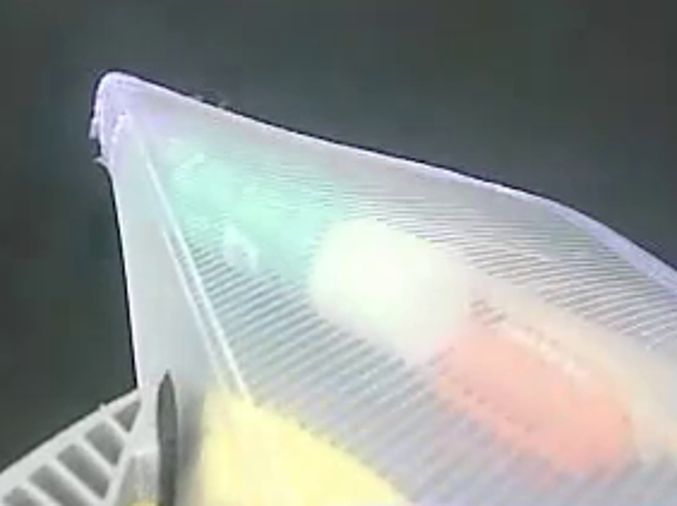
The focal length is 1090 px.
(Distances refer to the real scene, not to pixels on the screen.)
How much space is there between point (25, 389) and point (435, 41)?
161 mm

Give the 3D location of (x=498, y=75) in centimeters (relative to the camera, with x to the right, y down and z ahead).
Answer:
(5.0, -5.6, 34.3)

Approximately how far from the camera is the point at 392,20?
336 mm

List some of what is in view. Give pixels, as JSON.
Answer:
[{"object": "pouch", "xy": [510, 404]}]

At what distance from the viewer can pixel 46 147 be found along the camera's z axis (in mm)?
303

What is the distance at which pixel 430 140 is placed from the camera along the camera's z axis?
0.335 meters

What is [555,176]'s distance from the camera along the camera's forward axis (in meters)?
0.345

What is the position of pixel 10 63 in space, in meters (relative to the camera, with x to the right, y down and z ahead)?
(-0.092, -0.053, 0.302)

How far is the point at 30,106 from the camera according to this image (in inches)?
11.92

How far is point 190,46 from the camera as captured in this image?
318mm

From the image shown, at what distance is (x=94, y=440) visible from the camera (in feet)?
0.394

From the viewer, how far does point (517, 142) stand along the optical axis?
342mm
